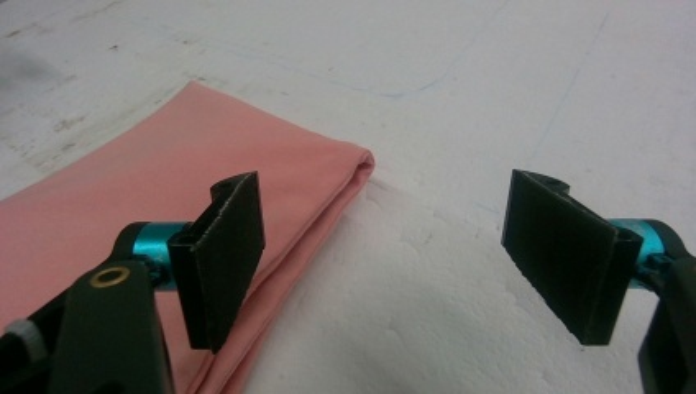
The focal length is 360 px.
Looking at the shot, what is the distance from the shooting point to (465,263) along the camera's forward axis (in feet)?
0.48

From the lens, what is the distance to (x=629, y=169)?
0.540ft

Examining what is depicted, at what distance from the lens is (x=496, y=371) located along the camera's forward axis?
11.8cm

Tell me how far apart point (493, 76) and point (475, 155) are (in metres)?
0.07

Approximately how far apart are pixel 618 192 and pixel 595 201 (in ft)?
0.04

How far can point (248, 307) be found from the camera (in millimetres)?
139

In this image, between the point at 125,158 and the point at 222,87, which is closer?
the point at 125,158

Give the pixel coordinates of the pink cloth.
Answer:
(164, 197)

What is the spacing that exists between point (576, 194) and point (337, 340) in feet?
0.41

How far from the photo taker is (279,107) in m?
0.23

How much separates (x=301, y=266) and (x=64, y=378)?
11.0cm

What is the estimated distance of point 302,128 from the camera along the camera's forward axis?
0.671 ft

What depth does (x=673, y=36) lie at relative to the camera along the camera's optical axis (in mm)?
226

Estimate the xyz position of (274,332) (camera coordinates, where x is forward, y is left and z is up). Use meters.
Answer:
(0.140, 0.028, -0.053)

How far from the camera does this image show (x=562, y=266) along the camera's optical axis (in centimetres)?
7.8

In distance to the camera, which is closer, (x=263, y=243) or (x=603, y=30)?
(x=263, y=243)

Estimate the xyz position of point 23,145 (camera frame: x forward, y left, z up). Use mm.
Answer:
(247, 225, 36)

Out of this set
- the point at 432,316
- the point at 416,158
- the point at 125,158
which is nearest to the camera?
the point at 432,316
